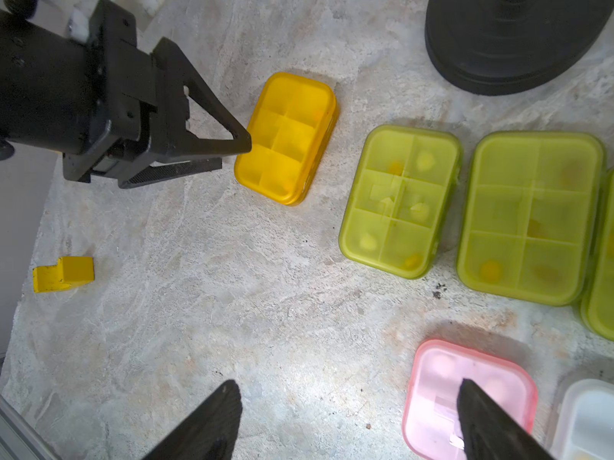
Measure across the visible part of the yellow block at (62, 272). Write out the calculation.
Actual size ≈ 3.7 cm
Edge pixels: (61, 257), (64, 290)
Apparent size = √((64 − 61)² + (290 − 257)²) = 33 px
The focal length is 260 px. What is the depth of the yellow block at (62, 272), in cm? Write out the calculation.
Distance = focal length × actual size / apparent size = 260 × 3.7 / 33 = 29.2 cm
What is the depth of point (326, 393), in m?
0.213
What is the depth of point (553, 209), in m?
0.155
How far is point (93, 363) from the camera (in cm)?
30.8
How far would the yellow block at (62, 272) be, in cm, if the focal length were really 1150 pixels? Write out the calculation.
Distance = focal length × actual size / apparent size = 1150 × 3.7 / 33 = 128.9 cm
